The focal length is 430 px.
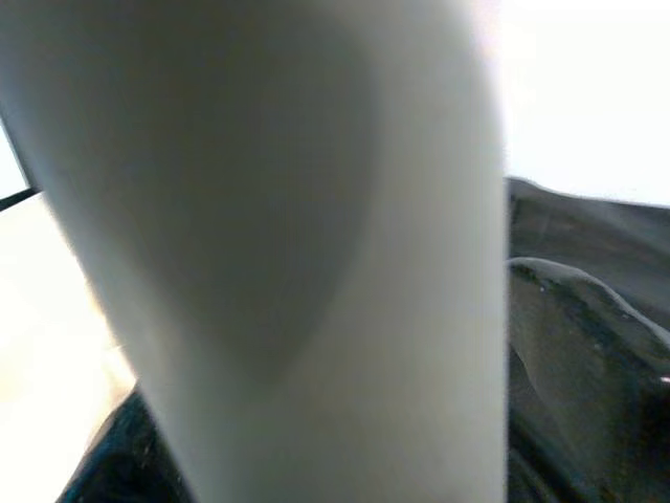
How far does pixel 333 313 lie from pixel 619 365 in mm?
43

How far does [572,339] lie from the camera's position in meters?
0.067

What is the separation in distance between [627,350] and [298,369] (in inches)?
2.05

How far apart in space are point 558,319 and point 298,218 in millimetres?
45

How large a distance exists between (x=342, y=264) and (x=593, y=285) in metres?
0.046

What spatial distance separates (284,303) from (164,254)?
0.071 ft

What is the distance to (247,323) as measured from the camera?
0.199 ft

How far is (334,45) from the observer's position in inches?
2.59

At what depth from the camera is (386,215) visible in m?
0.080

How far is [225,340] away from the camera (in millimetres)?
61

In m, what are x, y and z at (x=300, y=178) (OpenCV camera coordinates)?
(-0.005, -0.010, 0.065)

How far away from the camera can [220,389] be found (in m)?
0.064

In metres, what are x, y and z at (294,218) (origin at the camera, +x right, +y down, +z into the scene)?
(-0.006, -0.004, 0.063)

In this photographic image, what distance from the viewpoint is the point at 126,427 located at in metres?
0.061

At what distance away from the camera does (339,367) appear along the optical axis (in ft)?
0.227

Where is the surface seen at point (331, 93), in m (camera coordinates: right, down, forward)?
(-0.001, -0.023, 0.065)

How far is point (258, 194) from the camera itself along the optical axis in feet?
0.201
